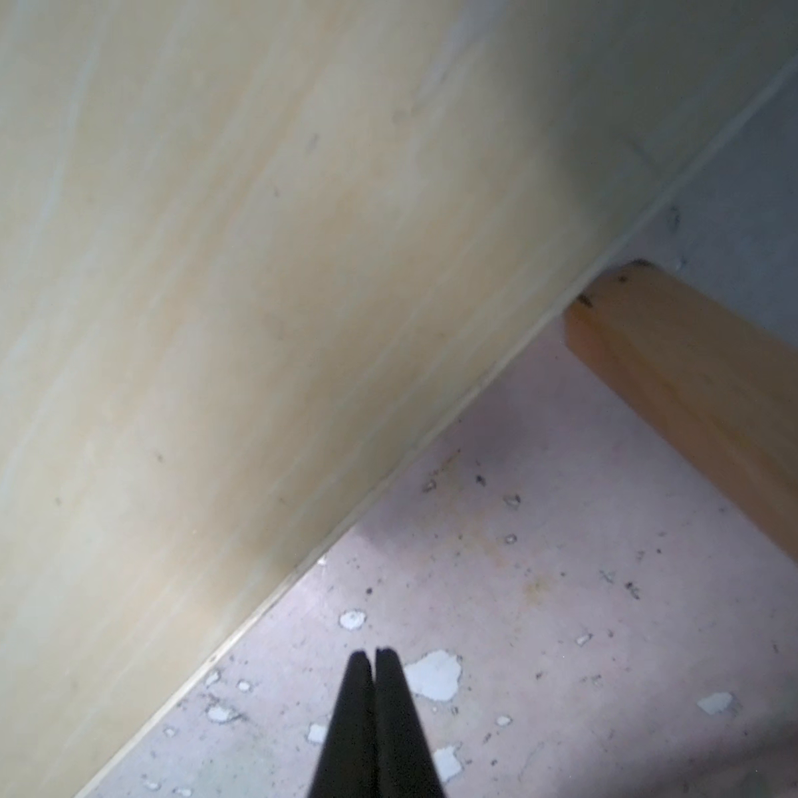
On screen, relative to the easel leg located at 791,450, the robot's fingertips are lower.
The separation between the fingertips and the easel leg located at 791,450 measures 8.1 cm.
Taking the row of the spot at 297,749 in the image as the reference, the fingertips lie above it.
